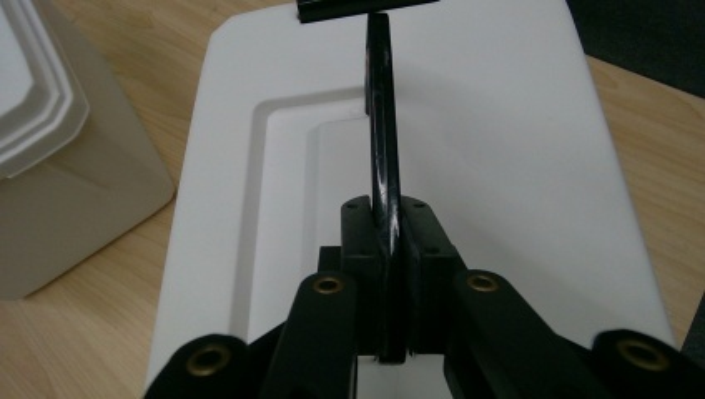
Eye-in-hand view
**what is distance of the box at (50, 167) to the camera
No need to be exact. Write numbers in words.**
Twenty-one centimetres

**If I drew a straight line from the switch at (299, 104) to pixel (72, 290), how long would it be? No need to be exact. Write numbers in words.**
Switch not visible

